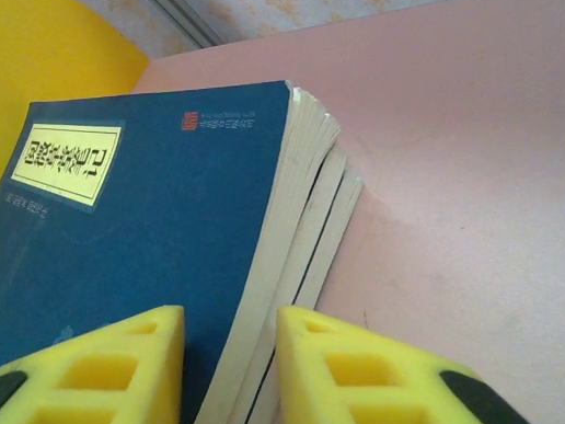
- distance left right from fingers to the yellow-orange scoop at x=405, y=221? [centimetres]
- I can't find the yellow-orange scoop in this picture.
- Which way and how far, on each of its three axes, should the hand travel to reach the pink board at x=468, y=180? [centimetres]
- It's 5.7 centimeters right, 2.4 centimeters up and 2.2 centimeters forward.
